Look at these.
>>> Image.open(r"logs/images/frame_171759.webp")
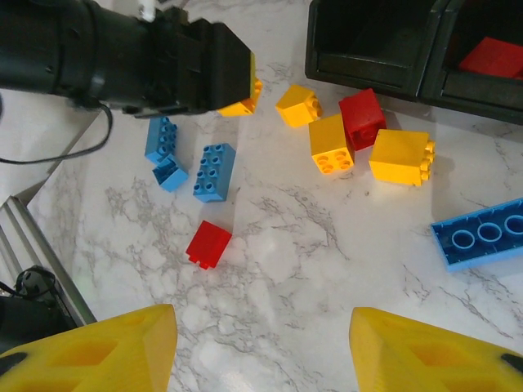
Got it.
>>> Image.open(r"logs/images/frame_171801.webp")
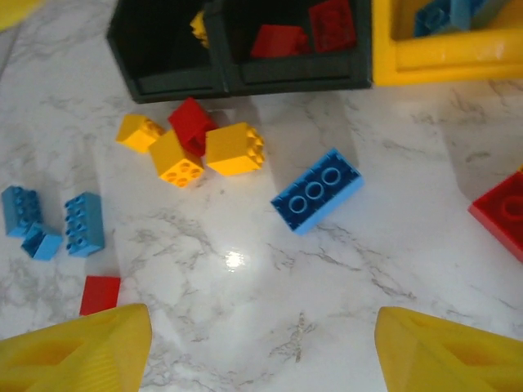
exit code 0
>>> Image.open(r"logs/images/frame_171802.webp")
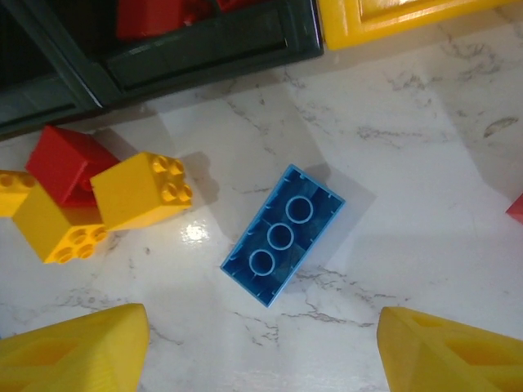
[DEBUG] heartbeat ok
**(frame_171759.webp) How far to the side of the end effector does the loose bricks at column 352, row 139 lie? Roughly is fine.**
It's 78 millimeters to the right.

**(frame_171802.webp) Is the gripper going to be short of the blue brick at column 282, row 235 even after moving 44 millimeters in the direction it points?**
Yes.

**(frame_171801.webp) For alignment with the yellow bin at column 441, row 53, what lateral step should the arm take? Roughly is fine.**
115 millimeters to the right, more or less.

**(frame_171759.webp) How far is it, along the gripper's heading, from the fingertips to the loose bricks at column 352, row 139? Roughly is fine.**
215 millimeters or so.

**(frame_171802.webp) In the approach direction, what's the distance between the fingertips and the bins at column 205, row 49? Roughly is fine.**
I'd say 96 millimeters.

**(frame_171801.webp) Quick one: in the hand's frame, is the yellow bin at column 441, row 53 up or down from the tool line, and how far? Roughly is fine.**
It's 71 millimeters up.

